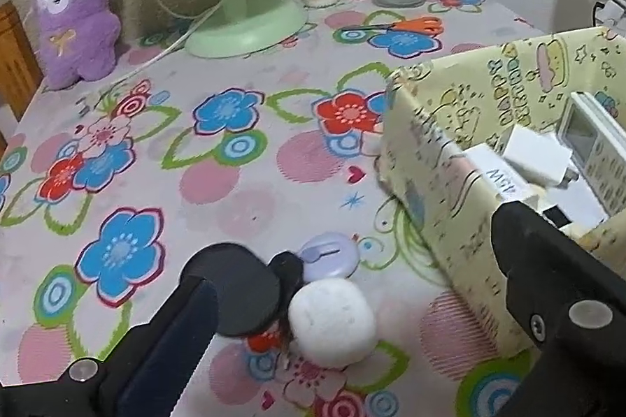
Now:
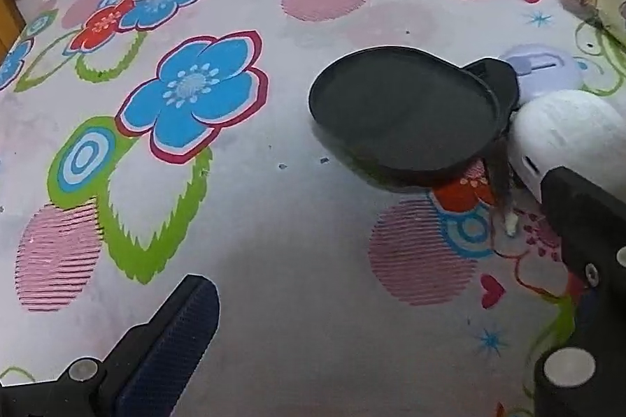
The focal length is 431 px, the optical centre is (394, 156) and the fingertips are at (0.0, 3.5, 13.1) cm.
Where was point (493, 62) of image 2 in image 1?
[289, 255]
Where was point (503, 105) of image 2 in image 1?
[286, 289]
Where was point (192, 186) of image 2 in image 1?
[121, 324]
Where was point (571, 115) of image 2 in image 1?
[323, 300]
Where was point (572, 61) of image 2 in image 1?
[356, 245]
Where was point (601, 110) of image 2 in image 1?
[346, 294]
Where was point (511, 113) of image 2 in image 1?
[294, 293]
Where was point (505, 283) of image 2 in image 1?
[276, 397]
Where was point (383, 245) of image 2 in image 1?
[216, 369]
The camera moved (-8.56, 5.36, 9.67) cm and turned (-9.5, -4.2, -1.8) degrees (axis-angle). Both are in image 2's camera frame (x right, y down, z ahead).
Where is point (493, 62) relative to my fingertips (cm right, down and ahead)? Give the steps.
Match in image 1: (289, 255)
Lens distortion: small
Corrected for the turn = (289, 255) rotated by (9.5, 4.2, 1.8) degrees = (322, 178)
Parallax in x = 322 - 493 = -171 px
Pixels from centre = 322 - 394 = -72 px
Depth = (focal length * move right - pixels from centre * move ahead) / parallax = (431 * (-8.56) - (-72) * 9.67) / (-171) = (-3689.36 - (-696.24)) / (-171) = -2993.12 / (-171) = 17.5 cm
Right of the camera ≈ 4.2 cm
Down from the camera ≈ -4.0 cm
Offset = (right, down, depth) - fingertips = (4.2, -4.0, 17.5) - (0.0, 3.5, 13.1) = (4.2, -7.5, 4.4) cm
Between the fingers? no
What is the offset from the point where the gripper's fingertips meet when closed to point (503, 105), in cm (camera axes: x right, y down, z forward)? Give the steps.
Match in image 1: (286, 289)
Lens distortion: small
Corrected for the turn = (286, 289) rotated by (9.5, 4.2, 1.8) degrees = (319, 210)
Parallax in x = 319 - 503 = -184 px
Pixels from centre = 319 - 394 = -75 px
Depth = (focal length * move right - pixels from centre * move ahead) / parallax = (431 * (-8.56) - (-75) * 9.67) / (-184) = (-3689.36 - (-725.25)) / (-184) = -2964.11 / (-184) = 16.1 cm
Right of the camera ≈ 4.2 cm
Down from the camera ≈ -2.0 cm
Offset = (right, down, depth) - fingertips = (4.2, -2.0, 16.1) - (0.0, 3.5, 13.1) = (4.2, -5.5, 3.0) cm
Between the fingers? no
